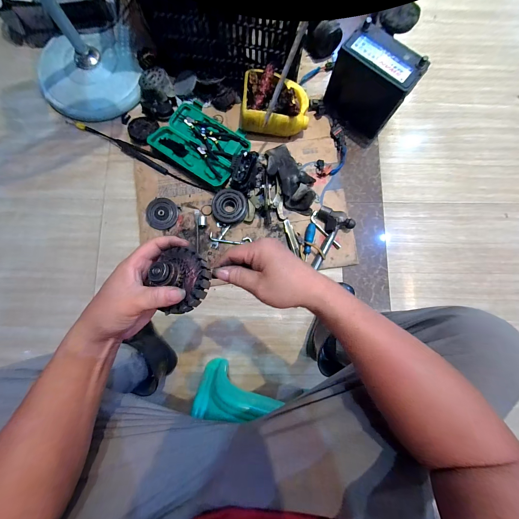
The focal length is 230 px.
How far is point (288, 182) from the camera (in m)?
0.746
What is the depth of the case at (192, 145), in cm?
81.3
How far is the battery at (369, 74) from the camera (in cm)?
74.9
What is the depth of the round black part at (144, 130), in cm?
81.7
